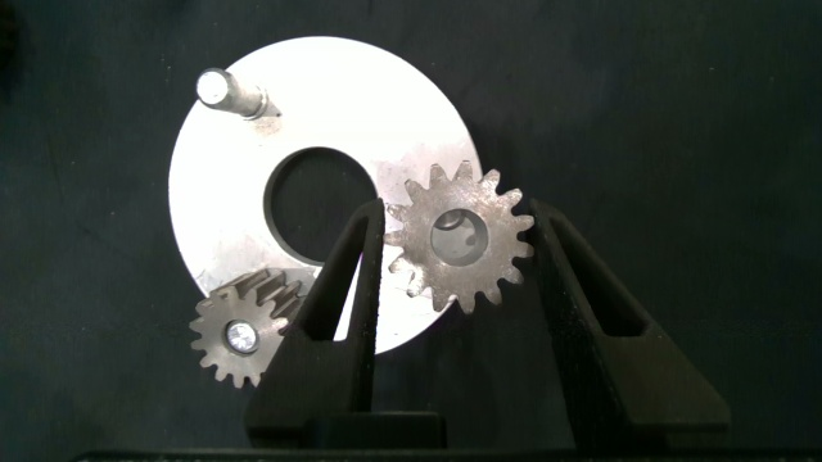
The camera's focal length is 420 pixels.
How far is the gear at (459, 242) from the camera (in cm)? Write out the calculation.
True span: about 3.6 cm
Endpoints: (457, 298), (462, 162)
Apparent span = sqrt((462 - 457)^2 + (298 - 162)^2) = 136 px
Distance from the camera = focal length * true span / apparent span = 420 * 3.6 / 136 = 11.1 cm
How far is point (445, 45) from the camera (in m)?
0.167
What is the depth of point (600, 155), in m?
0.168
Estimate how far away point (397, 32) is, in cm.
16.8
